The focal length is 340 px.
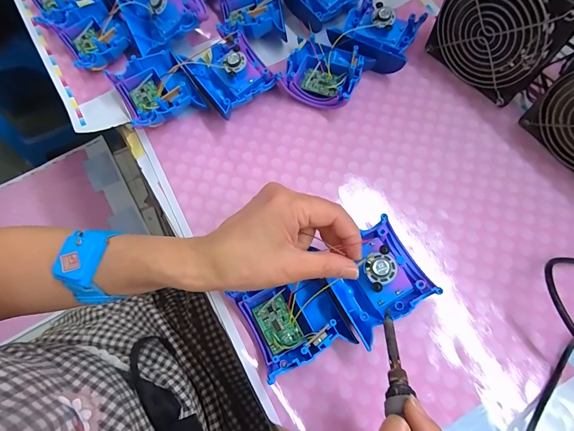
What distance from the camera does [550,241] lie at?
0.322 meters

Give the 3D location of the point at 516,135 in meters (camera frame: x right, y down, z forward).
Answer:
(0.251, -0.087, 0.367)

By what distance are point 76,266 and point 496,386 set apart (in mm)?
345

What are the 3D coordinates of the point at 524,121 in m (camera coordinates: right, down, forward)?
(0.258, -0.102, 0.365)

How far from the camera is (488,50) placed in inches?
13.70

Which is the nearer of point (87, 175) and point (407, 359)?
point (407, 359)

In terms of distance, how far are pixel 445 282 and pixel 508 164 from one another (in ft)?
0.495

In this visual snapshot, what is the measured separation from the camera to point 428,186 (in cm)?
34.9

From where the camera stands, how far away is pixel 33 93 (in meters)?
1.201

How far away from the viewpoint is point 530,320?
0.983 ft

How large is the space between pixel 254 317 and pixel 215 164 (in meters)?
0.169

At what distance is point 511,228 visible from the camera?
32.7 cm

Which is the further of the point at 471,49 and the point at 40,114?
the point at 40,114

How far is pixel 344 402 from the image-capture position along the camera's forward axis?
281 mm

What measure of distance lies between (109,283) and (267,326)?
130mm

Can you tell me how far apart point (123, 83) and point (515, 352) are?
47.1cm

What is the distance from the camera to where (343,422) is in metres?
0.273

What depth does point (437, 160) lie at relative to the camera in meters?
0.359

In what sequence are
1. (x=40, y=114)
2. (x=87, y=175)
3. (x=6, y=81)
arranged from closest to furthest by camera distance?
(x=87, y=175), (x=6, y=81), (x=40, y=114)

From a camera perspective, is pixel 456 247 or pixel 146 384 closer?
pixel 456 247

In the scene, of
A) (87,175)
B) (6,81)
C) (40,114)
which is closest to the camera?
(87,175)

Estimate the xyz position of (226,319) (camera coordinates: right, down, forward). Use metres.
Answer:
(-0.055, 0.095, 0.307)

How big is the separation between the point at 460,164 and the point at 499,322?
16.0cm
